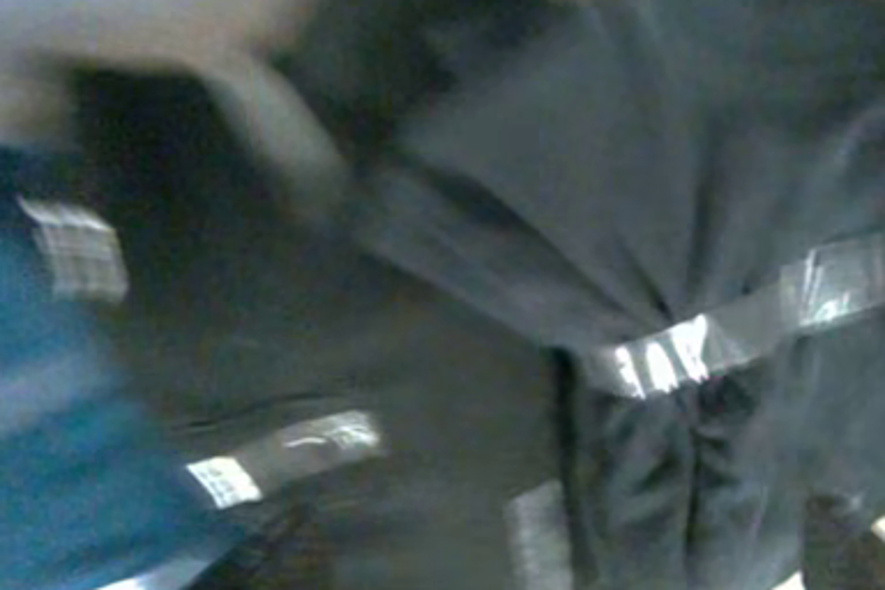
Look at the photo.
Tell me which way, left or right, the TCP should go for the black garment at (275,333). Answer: left
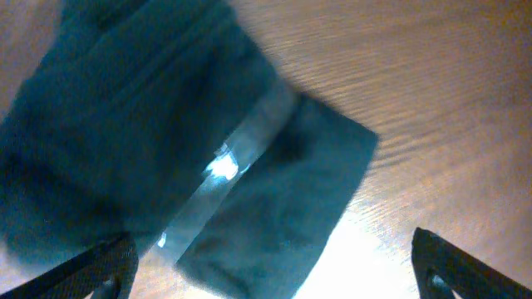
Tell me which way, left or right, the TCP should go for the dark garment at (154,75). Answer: left
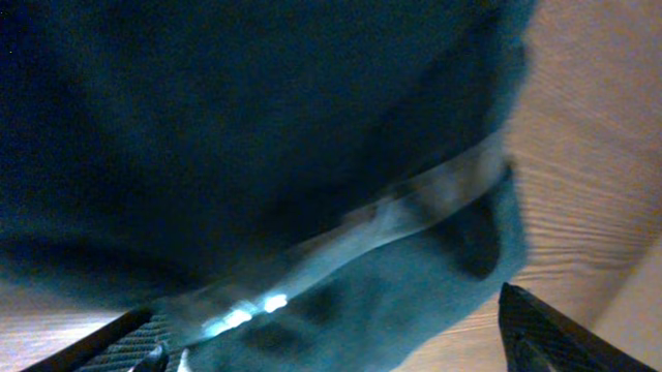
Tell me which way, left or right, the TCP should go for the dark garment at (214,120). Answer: left
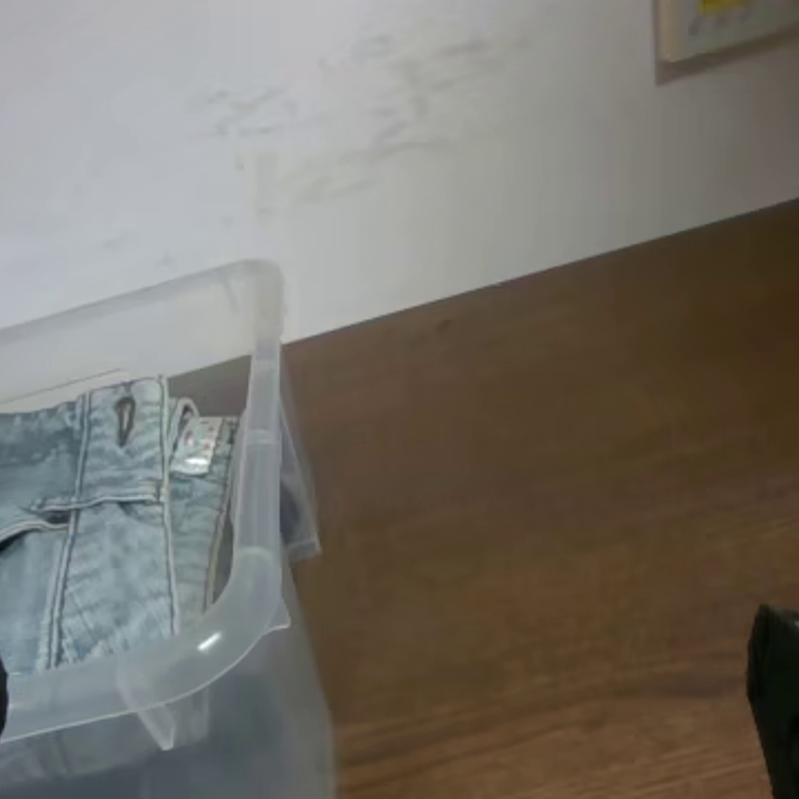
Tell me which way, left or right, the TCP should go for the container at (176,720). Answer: left
